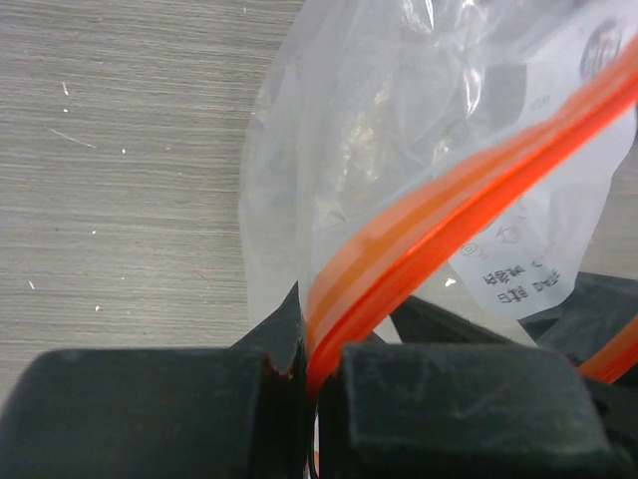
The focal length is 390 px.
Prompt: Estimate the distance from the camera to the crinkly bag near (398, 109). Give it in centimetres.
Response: 34.9 cm

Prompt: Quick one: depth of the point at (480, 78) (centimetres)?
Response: 34.4 cm

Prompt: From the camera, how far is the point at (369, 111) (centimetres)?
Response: 34.7 cm

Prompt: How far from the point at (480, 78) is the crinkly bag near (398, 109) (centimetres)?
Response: 7.8 cm

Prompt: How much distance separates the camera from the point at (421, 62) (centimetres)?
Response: 34.5 cm

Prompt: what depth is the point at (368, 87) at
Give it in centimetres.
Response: 34.4 cm

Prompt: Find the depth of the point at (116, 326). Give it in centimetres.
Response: 33.8 cm

